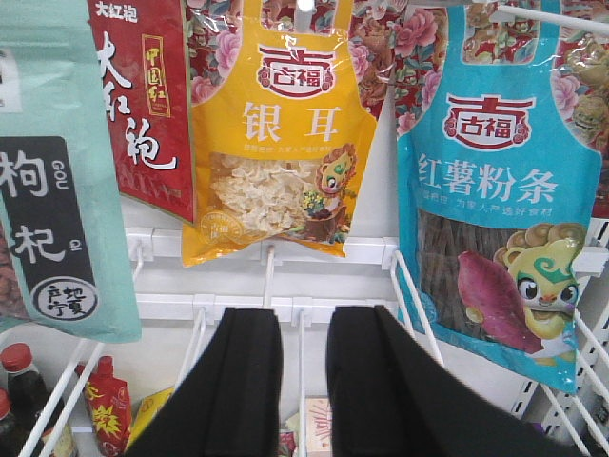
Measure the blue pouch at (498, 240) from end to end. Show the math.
True size: about 32.9 cm
Edge pixels: (498, 26), (498, 363)
Size in the image = 363 - 26 = 337 px
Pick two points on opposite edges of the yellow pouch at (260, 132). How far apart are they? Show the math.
True size: about 16.8 cm
Edge pixels: (194, 127), (370, 141)
Size in the image = sqrt((370 - 194)^2 + (141 - 127)^2) = 177 px
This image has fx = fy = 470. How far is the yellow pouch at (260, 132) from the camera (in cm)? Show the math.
Distance = focal length * true size / size in the image = 470 * 16.8 / 177 = 44.6 cm
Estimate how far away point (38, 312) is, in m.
0.243
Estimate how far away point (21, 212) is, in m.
0.216
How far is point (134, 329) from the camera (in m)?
0.266
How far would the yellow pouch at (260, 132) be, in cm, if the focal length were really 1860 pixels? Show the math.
Distance = focal length * true size / size in the image = 1860 * 16.8 / 177 = 176.5 cm
